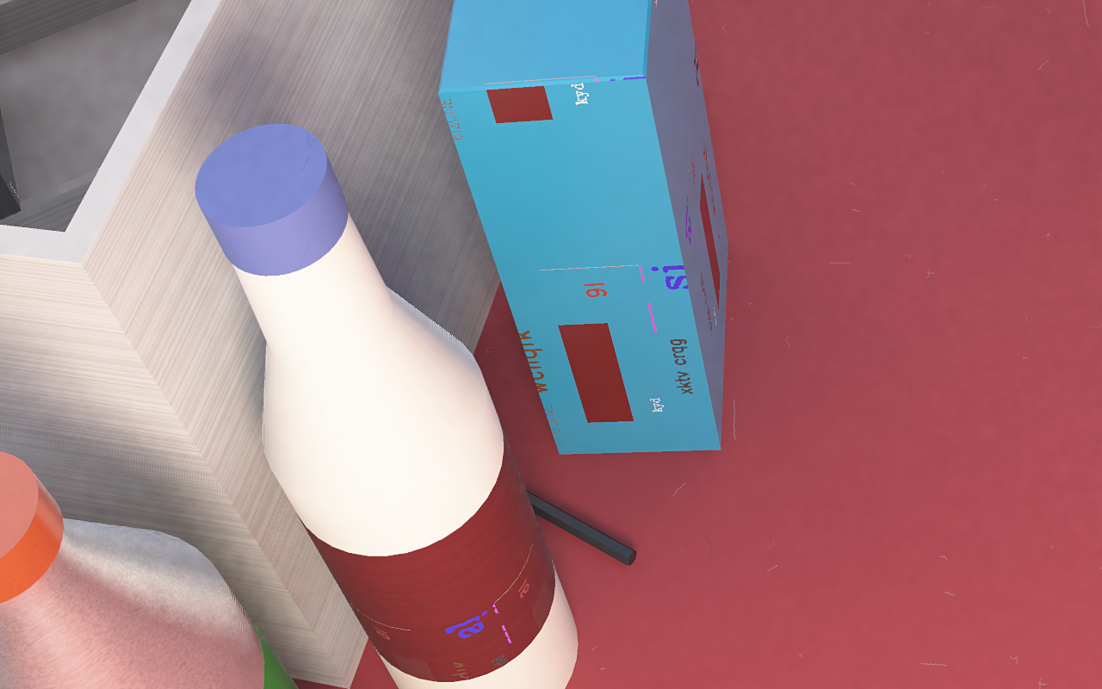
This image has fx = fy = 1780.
### Tell me which of the bottle at (385, 435) and point (132, 24) is more distant from the lens.
point (132, 24)

### Need depth of the box at (598, 210) from the camera. Answer in millimeters.
503mm

### What distance is there between the box at (598, 210) and the bottle at (385, 435), in millimeters?
107mm

### Does point (21, 212) or point (961, 202) sit farther from the camera?
point (961, 202)

### distance from camera to point (6, 45), in millimeters?
660mm

### What's the camera depth reading for point (533, 478), in millimeters?
607mm

